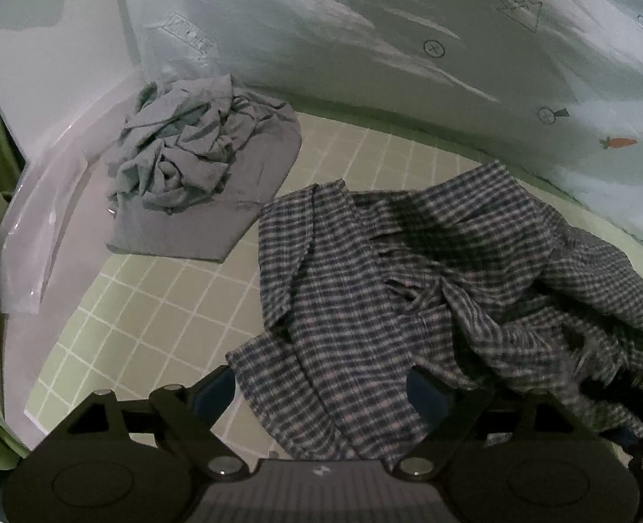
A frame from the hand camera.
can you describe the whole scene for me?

a dark checked shirt and a plain grey garment lie crumpled on a pale green surface with white grid lines. a pale sheet with small printed drawings, including a carrot, runs along the back, and some clear plastic sits at the left. the black gripper fills the bottom edge.

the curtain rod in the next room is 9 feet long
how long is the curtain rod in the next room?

9 feet

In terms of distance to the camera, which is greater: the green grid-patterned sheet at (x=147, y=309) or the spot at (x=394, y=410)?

green grid-patterned sheet at (x=147, y=309)

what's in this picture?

a black gripper is reaching over some crumpled clothes lying on a pale green surface with a white grid.

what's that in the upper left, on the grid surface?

a crumpled plain grey garment

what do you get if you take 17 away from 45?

45 minus 17 is 28.

